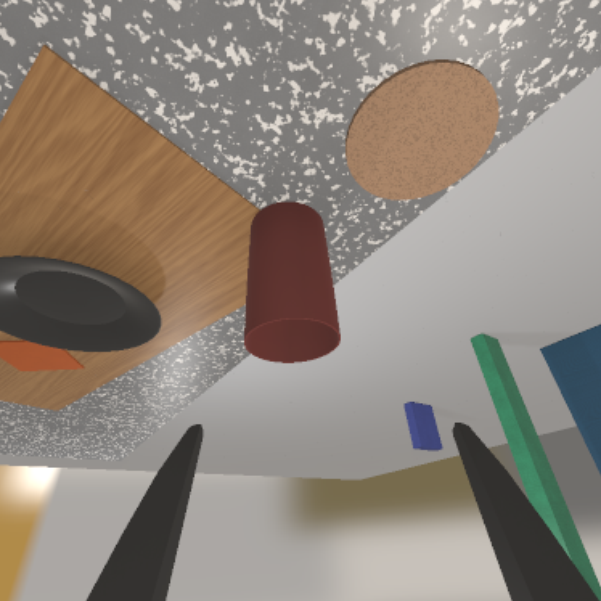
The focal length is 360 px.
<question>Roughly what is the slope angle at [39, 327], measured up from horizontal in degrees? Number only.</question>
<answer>24</answer>
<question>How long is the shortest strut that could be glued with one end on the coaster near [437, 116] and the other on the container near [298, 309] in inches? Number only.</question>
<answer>1.5</answer>
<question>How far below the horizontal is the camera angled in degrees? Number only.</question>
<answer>33</answer>
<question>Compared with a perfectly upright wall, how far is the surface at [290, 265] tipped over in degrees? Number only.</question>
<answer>1</answer>
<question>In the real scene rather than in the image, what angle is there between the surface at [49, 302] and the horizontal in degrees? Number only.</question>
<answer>0</answer>
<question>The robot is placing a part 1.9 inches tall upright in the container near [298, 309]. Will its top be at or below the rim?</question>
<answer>yes</answer>
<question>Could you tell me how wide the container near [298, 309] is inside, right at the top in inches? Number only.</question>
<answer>2.3</answer>
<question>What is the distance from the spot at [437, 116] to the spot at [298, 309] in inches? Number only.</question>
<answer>5.7</answer>
